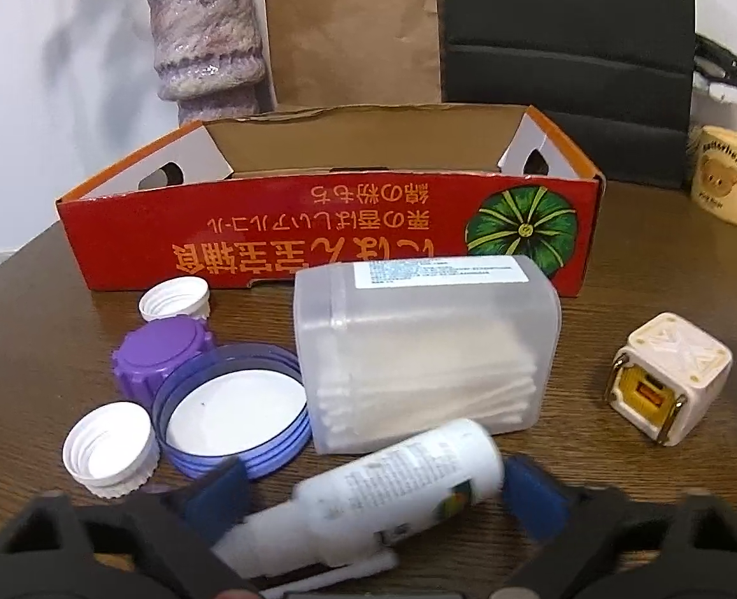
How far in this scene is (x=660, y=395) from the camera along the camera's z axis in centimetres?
15.5

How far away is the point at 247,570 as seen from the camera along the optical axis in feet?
0.38

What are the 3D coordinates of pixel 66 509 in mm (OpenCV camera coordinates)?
(-61, 40, 74)

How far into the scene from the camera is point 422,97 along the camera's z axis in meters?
0.48

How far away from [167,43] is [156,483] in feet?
1.60

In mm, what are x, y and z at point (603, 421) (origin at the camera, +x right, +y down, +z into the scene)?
(98, 49, 175)

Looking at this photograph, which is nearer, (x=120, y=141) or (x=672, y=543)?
(x=672, y=543)

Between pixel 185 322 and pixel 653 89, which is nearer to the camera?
pixel 185 322

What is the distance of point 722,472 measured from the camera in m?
0.14

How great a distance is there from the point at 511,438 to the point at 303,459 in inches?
3.17

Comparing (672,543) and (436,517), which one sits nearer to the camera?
(672,543)

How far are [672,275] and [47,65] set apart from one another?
91.9 centimetres

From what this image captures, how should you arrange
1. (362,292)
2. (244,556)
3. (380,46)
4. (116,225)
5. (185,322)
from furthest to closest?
(380,46), (116,225), (185,322), (362,292), (244,556)

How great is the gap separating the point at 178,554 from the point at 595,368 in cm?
19.4

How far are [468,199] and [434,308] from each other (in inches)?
4.13

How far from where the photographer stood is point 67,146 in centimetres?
69.3

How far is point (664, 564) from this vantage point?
0.06 meters

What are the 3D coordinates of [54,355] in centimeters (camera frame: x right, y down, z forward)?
(-19.1, 2.9, 24.2)

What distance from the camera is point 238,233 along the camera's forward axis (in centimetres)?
25.9

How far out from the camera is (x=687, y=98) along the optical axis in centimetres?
37.3

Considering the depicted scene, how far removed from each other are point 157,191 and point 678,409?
0.901 feet

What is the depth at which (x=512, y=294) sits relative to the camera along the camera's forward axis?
0.476ft

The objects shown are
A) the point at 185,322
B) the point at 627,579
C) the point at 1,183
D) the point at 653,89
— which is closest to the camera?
the point at 627,579
